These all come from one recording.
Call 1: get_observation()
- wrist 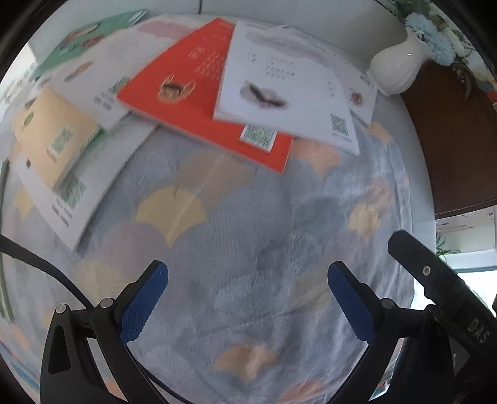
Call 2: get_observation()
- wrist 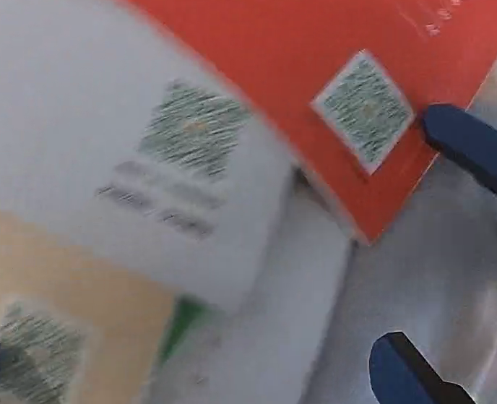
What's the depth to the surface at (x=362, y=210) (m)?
About 0.149 m
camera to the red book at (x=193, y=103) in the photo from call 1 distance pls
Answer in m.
About 0.145 m
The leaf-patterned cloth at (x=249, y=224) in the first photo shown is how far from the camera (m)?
About 0.148 m
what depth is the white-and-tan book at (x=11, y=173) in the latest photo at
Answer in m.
About 0.126 m
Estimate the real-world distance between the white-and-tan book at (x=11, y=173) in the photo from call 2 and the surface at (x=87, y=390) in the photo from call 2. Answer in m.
About 0.073 m
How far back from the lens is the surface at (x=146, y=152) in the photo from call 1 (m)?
About 0.139 m
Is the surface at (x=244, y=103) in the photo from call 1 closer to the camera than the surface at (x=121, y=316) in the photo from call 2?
No
